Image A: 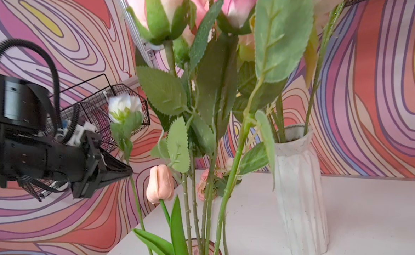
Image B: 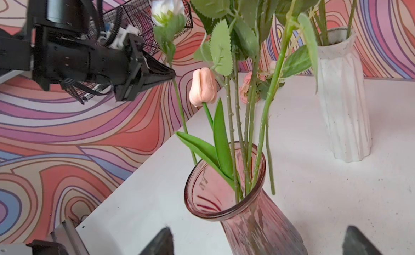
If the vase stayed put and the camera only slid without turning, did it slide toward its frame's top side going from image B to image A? yes
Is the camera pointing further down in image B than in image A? yes
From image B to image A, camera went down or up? up
